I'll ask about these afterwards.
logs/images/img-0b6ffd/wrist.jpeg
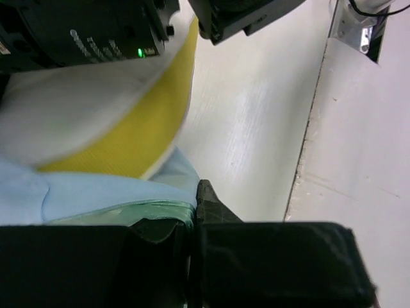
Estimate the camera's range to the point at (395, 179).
roughly 19.2 inches
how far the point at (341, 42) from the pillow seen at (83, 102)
roughly 20.0 inches
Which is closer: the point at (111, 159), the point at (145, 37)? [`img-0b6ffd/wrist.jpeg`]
the point at (145, 37)
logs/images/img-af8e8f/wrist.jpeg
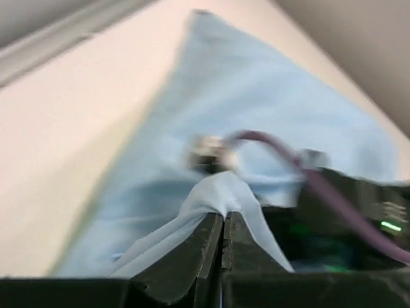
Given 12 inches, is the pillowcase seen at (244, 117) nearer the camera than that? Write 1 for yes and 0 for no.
0
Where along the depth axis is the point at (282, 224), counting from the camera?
roughly 12.8 inches
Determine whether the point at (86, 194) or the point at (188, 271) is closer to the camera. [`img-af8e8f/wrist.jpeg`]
the point at (188, 271)
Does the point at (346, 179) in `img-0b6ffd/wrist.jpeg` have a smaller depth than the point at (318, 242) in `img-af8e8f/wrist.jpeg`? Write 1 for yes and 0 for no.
0
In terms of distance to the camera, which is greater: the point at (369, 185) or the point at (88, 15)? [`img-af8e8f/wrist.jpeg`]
the point at (88, 15)
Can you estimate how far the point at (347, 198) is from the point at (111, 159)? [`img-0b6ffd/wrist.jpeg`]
roughly 17.3 inches
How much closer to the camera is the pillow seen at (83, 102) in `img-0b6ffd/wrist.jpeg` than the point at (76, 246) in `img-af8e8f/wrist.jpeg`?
11.7 inches
